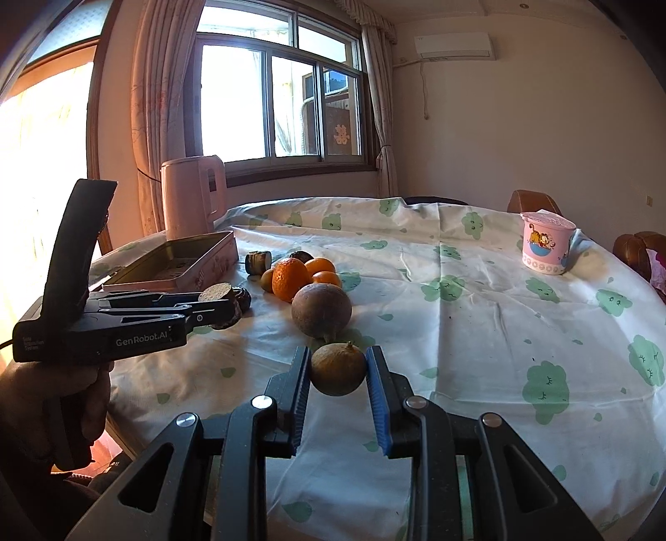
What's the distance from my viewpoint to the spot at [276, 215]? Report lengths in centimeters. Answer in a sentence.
The distance from the camera to the spot at [276, 215] is 57.5 centimeters.
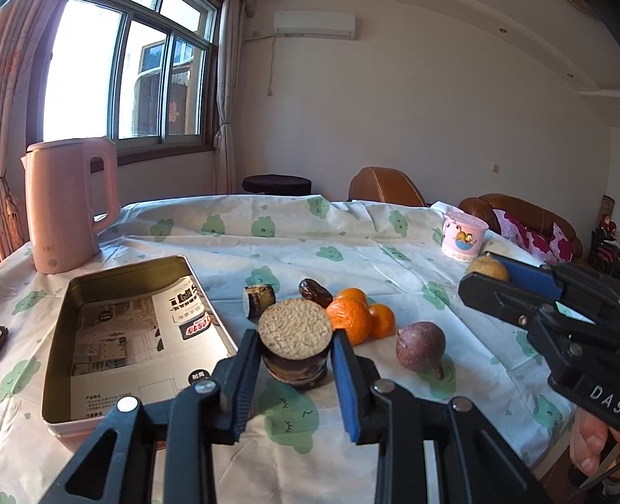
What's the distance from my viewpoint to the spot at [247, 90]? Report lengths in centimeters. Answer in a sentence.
The distance from the camera to the spot at [247, 90] is 225.3 centimeters.
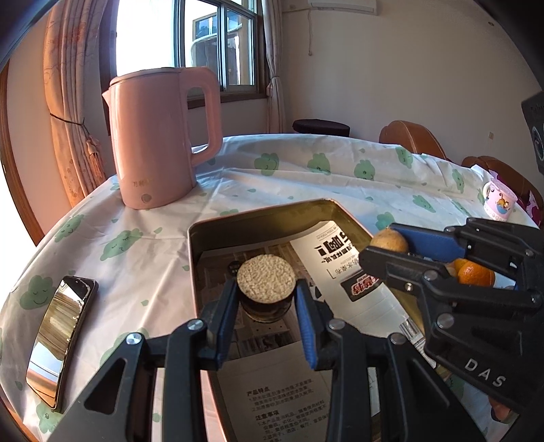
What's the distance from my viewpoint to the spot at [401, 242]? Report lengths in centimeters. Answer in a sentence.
The distance from the camera to the spot at [401, 242] is 10.1 centimeters.
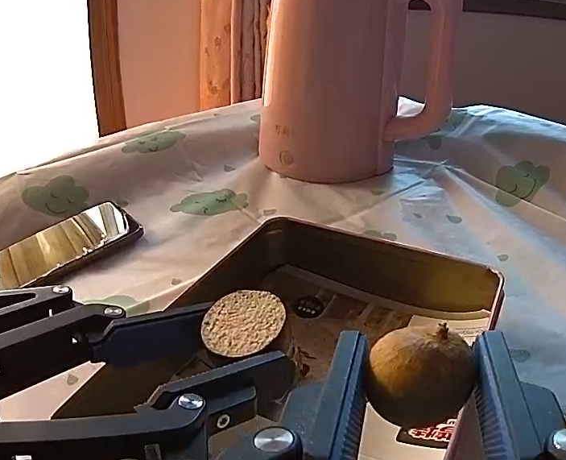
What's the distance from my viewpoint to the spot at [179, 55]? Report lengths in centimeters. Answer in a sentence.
The distance from the camera to the spot at [179, 55] is 105.6 centimeters.
